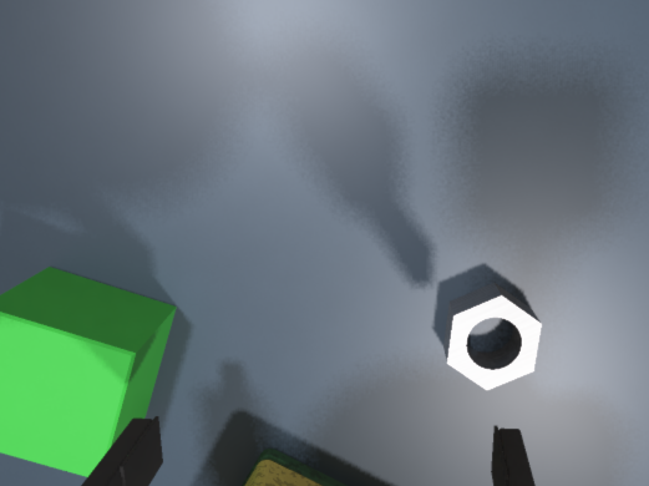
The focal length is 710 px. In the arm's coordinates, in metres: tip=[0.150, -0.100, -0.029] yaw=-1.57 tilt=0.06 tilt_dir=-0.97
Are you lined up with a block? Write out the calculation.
Block: at (75, 366)
Spot straight below the gripper: (339, 348)
Gap right in the picture ≈ -0.064 m
Gap up in the picture ≈ 0.010 m (as if seen from straight overhead; perspective puts the point's pixel below the landing spot)
Picture right, in the arm's axes = (cos(yaw), sin(yaw)) = (cos(-1.57), sin(-1.57)) = (0.001, -1.000)
Picture up, in the arm's axes = (-sin(yaw), cos(yaw)) = (1.000, 0.001)
Move = gap right × picture right + gap up × picture up = -0.064 × (0.001, -1.000) + 0.010 × (1.000, 0.001) = (0.010, 0.064) m
Goal = tip + move = (0.150, -0.100) + (0.010, 0.064) = (0.160, -0.036) m
Length of the move = √(0.010² + 0.064²) = 0.065 m
Lined up (within 0.02 m)? 0.065 ≥ 0.02, so no
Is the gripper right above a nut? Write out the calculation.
Nut: at (500, 359)
Spot straight below the gripper: (339, 348)
Gap right in the picture ≈ 0.049 m
Gap up in the picture ≈ -0.001 m
Picture right, in the arm's axes = (cos(yaw), sin(yaw)) = (cos(-1.57), sin(-1.57)) = (0.001, -1.000)
Picture up, in the arm's axes = (-sin(yaw), cos(yaw)) = (1.000, 0.001)
Move = gap right × picture right + gap up × picture up = 0.049 × (0.001, -1.000) + (-0.001) × (1.000, 0.001) = (-0.001, -0.049) m
Goal = tip + move = (0.150, -0.100) + (-0.001, -0.049) = (0.149, -0.149) m
Length of the move = √((-0.001)² + (-0.049)²) = 0.049 m
Lined up (within 0.02 m)? 0.049 ≥ 0.02, so no
